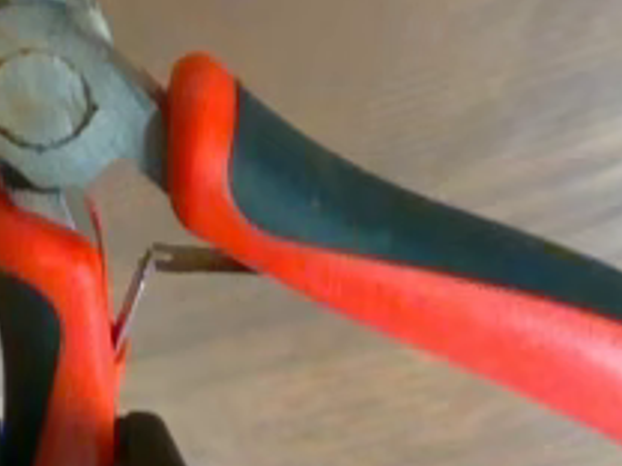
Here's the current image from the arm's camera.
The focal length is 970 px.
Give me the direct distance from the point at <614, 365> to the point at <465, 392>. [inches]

It comes to 5.5 in.

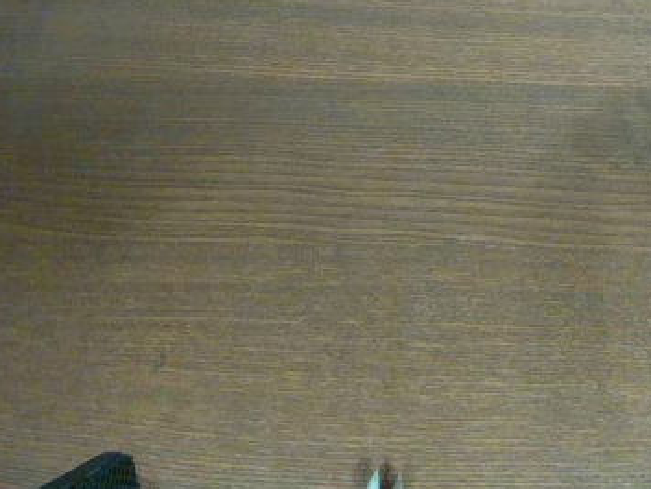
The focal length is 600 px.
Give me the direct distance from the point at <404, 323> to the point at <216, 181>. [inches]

It comes to 5.4 in.

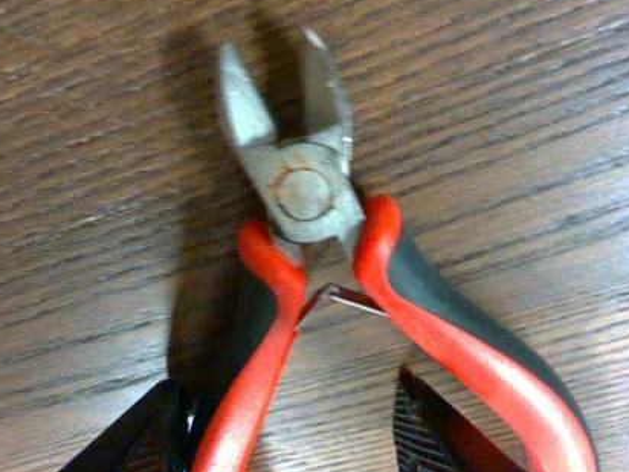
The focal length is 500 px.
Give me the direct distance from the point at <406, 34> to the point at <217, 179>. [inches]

It comes to 1.4 in.

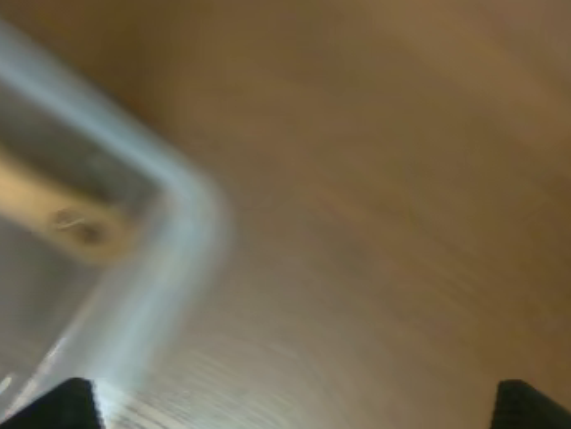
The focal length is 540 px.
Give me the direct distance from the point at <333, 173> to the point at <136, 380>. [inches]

It comes to 5.9 in.

